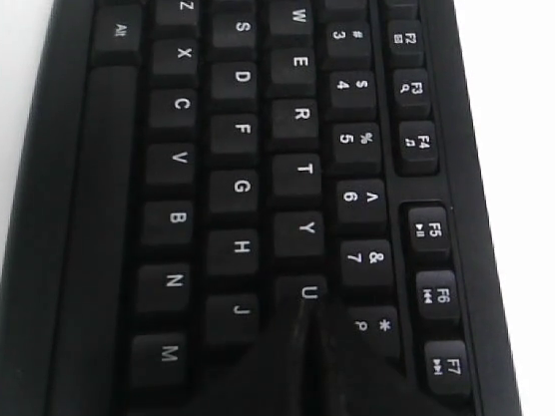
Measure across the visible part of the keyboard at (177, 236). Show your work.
Actual span ≈ 14.3 cm
Opposite edges: (9, 240), (489, 231)
Apparent span = √((489 − 9)² + (240 − 231)²) = 480 px
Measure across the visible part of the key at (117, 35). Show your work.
Actual span ≈ 1.6 cm
Opposite edges: (94, 35), (141, 35)
Apparent span = 141 − 94 = 47 px
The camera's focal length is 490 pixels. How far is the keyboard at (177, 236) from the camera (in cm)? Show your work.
Depth = focal length × actual span / apparent span = 490 × 14.3 / 480 = 14.6 cm
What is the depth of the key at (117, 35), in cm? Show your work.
Depth = focal length × actual span / apparent span = 490 × 1.6 / 47 = 16.7 cm
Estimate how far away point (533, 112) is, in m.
0.185
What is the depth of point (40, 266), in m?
0.143
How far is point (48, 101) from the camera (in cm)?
16.1
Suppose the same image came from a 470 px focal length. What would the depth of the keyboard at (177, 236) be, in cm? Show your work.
Depth = focal length × actual span / apparent span = 470 × 14.3 / 480 = 14.0 cm
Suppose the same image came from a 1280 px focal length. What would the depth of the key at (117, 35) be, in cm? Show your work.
Depth = focal length × actual span / apparent span = 1280 × 1.6 / 47 = 43.6 cm
